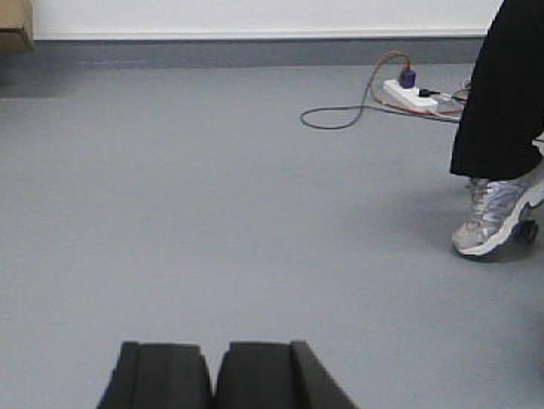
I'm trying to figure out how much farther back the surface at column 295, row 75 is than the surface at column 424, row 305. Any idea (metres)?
1.1 metres
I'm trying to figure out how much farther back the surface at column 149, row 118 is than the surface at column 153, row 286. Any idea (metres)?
0.7 metres
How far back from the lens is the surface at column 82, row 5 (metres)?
2.5 metres
